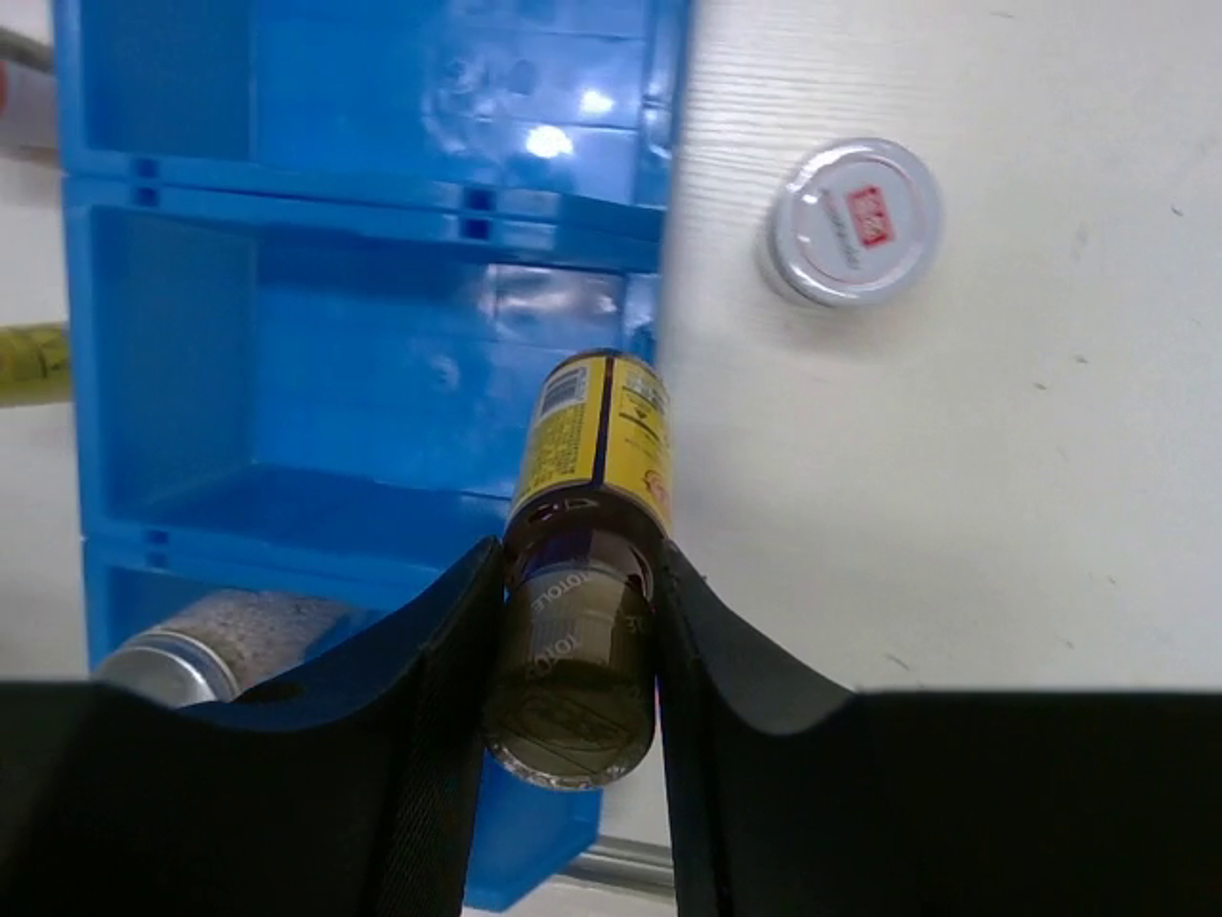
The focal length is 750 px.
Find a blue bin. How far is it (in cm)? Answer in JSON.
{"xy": [350, 100], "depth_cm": 37.8}
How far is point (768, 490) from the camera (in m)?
0.397
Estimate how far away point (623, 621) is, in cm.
12.8
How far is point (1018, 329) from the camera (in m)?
0.364
